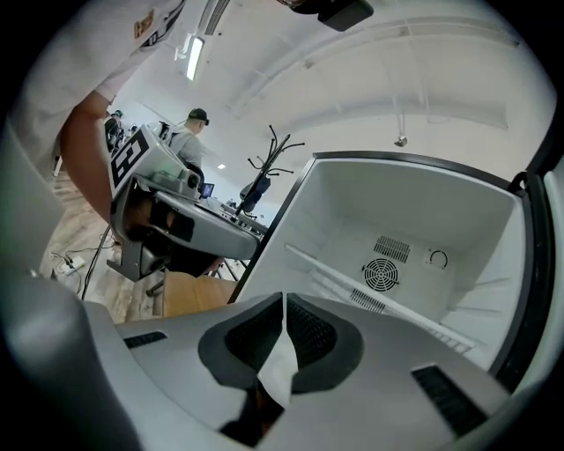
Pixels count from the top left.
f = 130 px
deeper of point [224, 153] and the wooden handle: No wooden handle in this image
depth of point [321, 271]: 39 cm
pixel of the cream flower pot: No cream flower pot in view
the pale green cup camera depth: Can't see any pale green cup
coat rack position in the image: [265, 168]
